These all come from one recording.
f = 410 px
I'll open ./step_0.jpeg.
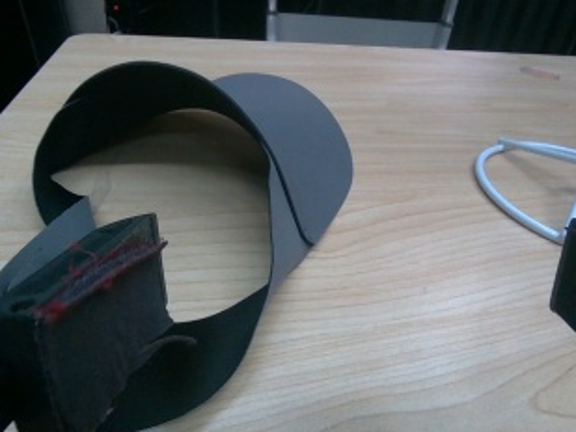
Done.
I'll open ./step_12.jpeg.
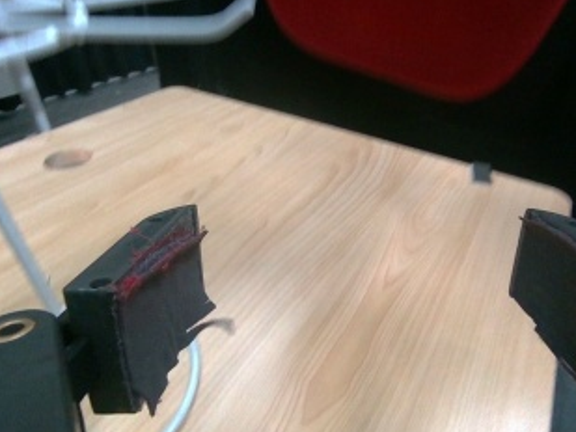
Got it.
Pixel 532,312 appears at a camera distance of 9 centimetres.
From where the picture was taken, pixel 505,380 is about 25 centimetres away.
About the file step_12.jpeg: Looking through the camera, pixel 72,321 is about 7 centimetres away.
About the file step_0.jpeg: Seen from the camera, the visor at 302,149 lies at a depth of 24 centimetres.
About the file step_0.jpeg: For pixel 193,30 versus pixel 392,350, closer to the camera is pixel 392,350.
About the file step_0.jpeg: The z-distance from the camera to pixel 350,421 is 14 centimetres.
